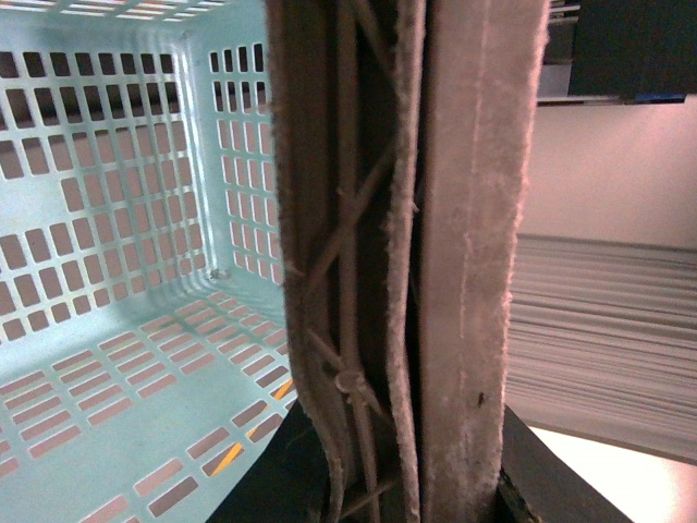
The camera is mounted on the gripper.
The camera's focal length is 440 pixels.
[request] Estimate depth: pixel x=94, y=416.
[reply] about 26.3 centimetres
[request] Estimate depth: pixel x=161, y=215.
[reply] about 33.9 centimetres
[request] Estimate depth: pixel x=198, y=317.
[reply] about 34.9 centimetres
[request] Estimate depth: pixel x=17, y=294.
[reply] about 28.0 centimetres
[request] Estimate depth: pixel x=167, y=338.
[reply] about 32.7 centimetres
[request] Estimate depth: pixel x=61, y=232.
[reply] about 28.9 centimetres
